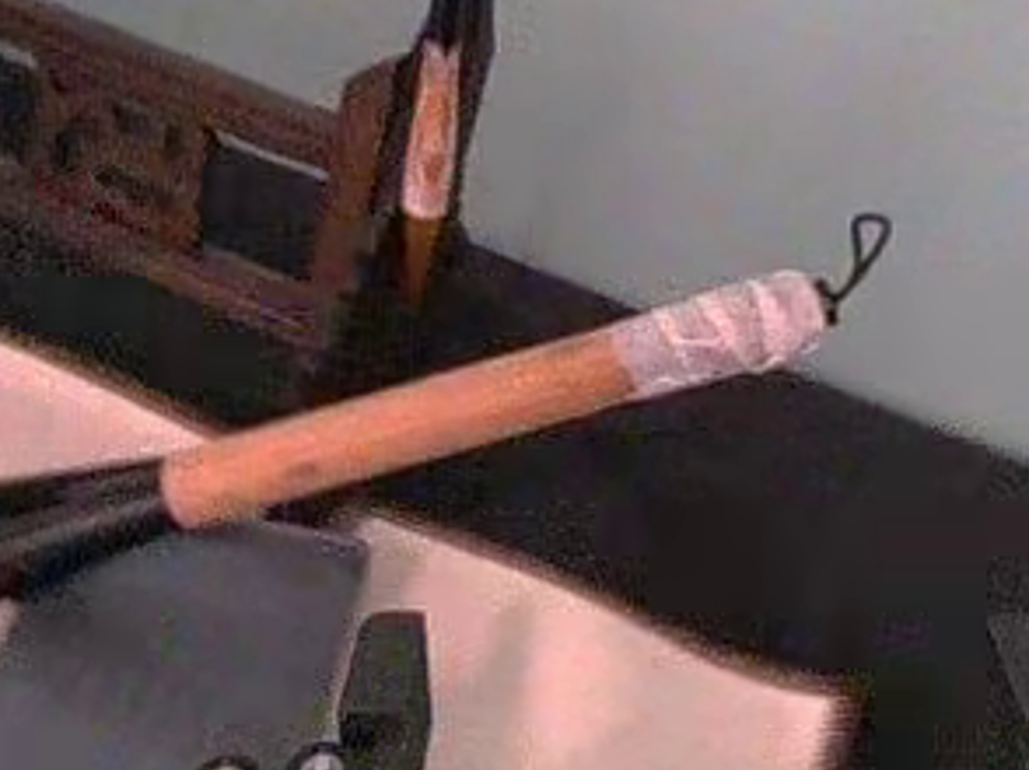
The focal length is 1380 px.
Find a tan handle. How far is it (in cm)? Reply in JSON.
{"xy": [757, 323], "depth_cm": 22.1}
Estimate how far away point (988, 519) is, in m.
0.420
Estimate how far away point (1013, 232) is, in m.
0.442
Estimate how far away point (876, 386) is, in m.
0.475
